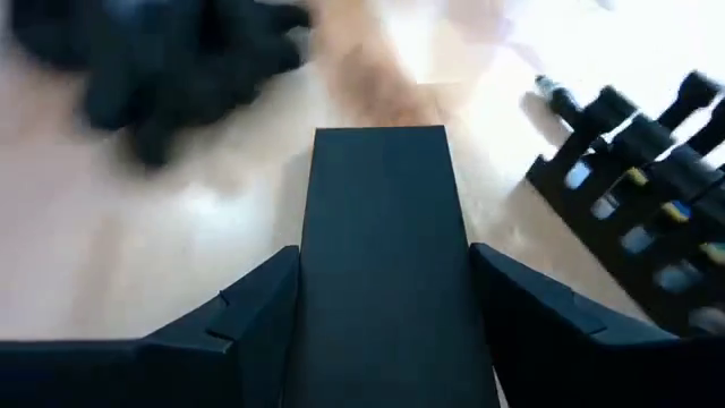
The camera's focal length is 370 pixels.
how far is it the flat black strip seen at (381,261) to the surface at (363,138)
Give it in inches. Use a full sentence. The segment joining the flat black strip seen at (381,261) and the surface at (363,138) has a length of 1.9 in.
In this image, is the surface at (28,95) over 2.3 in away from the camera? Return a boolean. true
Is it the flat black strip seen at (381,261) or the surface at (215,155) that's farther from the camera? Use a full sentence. When the flat black strip seen at (381,261) and the surface at (215,155) are compared by camera distance, the farther is the surface at (215,155).
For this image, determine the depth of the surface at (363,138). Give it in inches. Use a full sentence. From the lens, the surface at (363,138) is about 4.8 in away.
